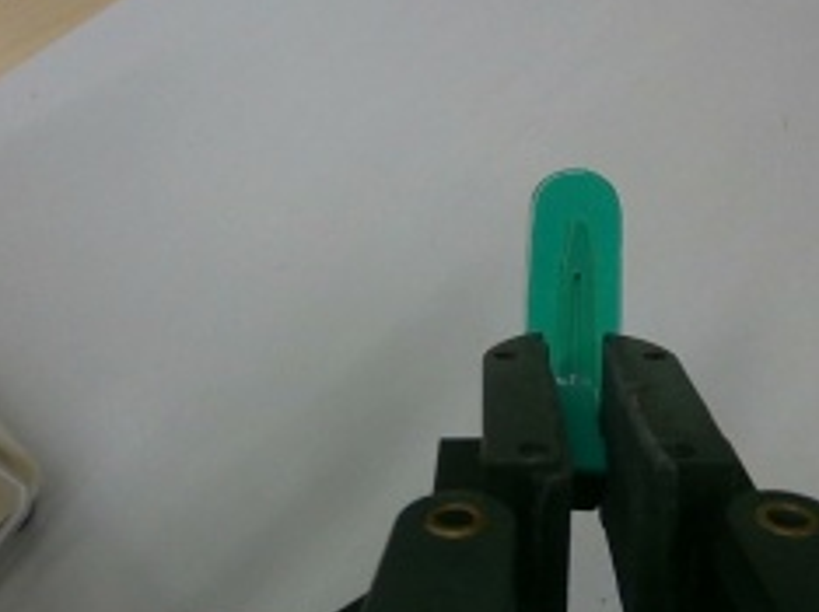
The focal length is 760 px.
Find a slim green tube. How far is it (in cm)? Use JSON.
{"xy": [575, 302], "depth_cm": 12.9}
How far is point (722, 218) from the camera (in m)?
0.214
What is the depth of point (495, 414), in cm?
9.0
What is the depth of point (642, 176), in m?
0.225
